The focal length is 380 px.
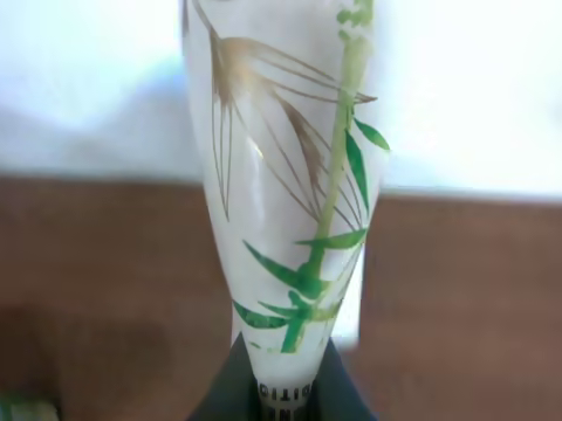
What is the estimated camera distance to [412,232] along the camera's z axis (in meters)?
0.327

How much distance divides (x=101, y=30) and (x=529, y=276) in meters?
0.365

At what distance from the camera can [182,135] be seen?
13.58 inches

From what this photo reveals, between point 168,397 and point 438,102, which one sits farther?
point 168,397

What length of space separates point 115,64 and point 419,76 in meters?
0.222

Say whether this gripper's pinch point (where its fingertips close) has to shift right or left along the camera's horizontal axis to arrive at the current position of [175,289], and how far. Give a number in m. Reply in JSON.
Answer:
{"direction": "left", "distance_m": 0.094}

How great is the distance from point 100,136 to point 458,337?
1.181 feet

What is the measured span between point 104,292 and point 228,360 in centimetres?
31.4

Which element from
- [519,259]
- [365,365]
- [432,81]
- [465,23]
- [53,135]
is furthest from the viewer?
[53,135]

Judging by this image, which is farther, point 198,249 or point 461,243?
point 198,249

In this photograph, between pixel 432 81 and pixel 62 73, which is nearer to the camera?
pixel 432 81

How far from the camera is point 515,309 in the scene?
11.05 inches

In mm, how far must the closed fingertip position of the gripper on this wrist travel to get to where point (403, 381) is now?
213

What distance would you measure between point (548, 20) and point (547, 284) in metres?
0.189

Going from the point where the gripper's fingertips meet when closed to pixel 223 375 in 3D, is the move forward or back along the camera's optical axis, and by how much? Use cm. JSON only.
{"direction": "back", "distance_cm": 2.7}

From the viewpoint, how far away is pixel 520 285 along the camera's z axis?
289 millimetres

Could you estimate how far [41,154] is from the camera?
16.47 inches

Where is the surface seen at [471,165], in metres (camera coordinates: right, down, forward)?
(0.156, -0.037, 0.309)

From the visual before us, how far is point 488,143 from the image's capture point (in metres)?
0.286

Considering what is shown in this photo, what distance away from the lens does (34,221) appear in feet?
1.329

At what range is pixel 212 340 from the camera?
0.307 metres

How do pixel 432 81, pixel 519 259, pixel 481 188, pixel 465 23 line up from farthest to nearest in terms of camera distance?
pixel 481 188
pixel 519 259
pixel 432 81
pixel 465 23

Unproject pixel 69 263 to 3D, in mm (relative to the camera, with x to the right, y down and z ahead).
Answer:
(-206, 52, 369)

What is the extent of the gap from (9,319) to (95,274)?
3.36 inches

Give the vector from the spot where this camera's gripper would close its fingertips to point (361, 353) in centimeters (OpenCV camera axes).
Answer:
(6.0, 7.3, 18.8)

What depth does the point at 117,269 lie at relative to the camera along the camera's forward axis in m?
0.357

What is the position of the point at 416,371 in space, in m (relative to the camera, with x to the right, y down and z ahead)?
(0.097, 0.115, 0.271)
